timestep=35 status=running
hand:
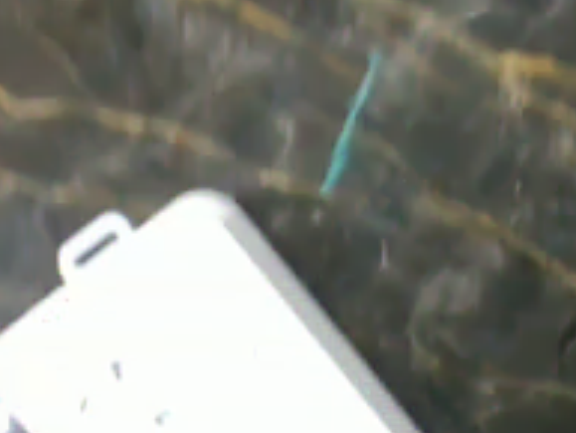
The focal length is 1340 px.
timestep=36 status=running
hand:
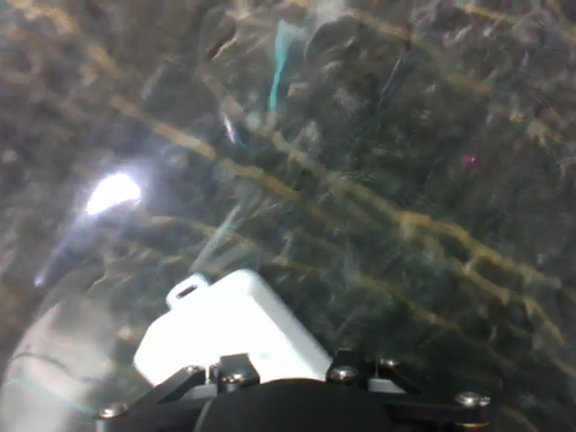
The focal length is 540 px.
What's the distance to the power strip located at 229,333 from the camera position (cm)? ~26 centimeters
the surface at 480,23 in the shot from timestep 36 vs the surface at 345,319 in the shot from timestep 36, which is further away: the surface at 345,319 in the shot from timestep 36
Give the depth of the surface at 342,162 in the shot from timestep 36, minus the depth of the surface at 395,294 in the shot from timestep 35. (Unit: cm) -10 centimeters
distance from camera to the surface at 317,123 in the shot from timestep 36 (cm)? ~24 centimeters
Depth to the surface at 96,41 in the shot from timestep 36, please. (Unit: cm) ~24 centimeters
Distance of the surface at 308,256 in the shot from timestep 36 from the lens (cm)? ~27 centimeters
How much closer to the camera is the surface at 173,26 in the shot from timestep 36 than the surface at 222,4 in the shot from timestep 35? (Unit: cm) 11 centimeters
